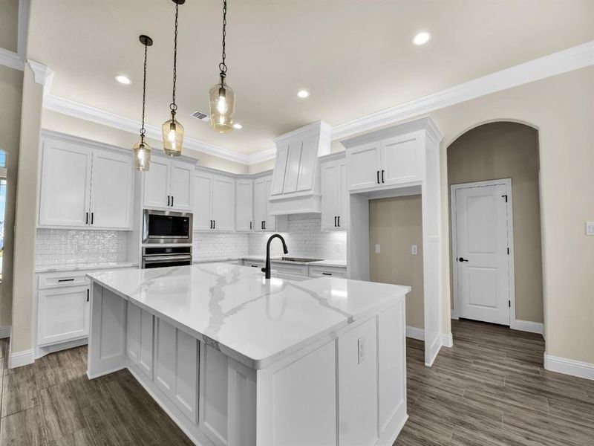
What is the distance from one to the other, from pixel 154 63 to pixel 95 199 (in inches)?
75.9

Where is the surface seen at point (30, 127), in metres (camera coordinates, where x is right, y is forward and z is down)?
(-2.79, 2.97, -1.00)

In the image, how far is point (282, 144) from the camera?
498 centimetres

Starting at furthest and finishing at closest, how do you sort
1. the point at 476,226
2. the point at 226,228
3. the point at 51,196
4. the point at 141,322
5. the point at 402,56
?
the point at 226,228
the point at 476,226
the point at 51,196
the point at 402,56
the point at 141,322

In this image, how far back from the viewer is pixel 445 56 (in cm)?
283

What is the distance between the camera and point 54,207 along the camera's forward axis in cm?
339

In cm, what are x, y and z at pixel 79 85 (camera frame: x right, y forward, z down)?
(-259, 340, -164)

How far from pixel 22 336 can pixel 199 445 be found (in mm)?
2545

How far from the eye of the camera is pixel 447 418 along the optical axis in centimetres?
207

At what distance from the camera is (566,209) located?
2.76 meters

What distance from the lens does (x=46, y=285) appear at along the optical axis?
3156 mm

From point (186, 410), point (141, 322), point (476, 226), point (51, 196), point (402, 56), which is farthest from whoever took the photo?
point (476, 226)

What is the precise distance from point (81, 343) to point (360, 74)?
14.9 ft

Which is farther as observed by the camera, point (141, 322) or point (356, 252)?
point (356, 252)

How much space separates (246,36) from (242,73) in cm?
59

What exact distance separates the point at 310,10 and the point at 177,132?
144cm

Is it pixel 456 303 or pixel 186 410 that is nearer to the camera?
pixel 186 410

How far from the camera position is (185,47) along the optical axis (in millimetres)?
2719

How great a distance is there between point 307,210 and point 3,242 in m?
3.57

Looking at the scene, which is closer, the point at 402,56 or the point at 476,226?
the point at 402,56

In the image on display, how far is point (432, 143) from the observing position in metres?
3.37

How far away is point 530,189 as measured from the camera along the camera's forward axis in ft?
13.0

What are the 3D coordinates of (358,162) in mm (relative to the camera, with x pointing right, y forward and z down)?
(771, 3584, -761)
